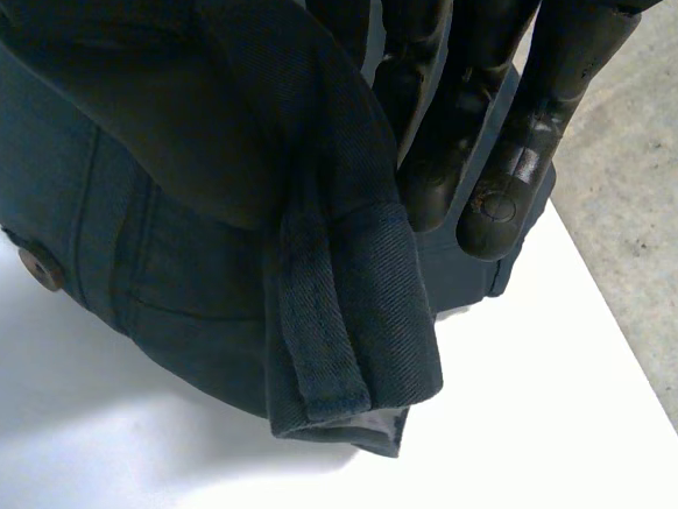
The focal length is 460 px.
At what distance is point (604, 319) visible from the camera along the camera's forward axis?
61.1 cm

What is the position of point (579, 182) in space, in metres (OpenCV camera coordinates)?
(0.352, -0.106, 0.661)

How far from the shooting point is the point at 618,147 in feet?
2.05

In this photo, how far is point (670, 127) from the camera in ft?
1.92

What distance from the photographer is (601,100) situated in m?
0.63

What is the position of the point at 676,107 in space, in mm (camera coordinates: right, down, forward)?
(437, -190, 579)

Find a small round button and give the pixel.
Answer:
(40,268)

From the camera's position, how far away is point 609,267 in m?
0.65

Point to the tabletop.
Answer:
(537, 438)

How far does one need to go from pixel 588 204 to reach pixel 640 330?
0.619 feet

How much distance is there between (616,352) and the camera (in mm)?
598

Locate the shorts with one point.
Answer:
[340, 322]

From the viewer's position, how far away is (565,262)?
0.62 metres

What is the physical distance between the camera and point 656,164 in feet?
1.96
